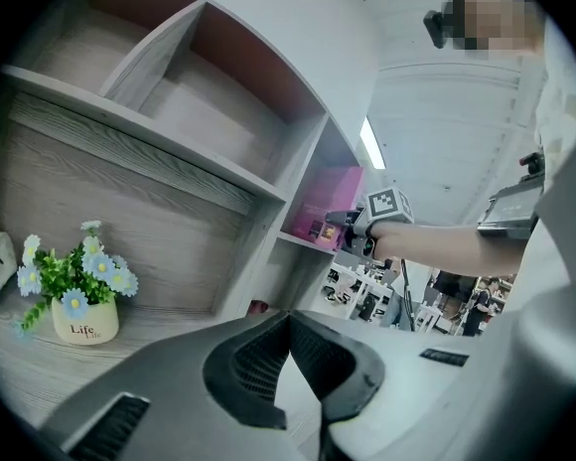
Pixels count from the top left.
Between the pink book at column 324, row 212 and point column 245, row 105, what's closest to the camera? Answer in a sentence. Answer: The nearer one is point column 245, row 105.
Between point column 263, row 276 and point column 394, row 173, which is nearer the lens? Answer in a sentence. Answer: Point column 263, row 276 is closest.
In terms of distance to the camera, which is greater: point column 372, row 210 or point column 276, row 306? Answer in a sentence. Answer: The farther one is point column 276, row 306.
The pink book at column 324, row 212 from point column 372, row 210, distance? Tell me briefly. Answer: Roughly 15.6 cm in a straight line.
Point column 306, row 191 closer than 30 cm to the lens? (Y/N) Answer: N
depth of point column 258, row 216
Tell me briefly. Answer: Roughly 32.0 cm from the viewpoint.
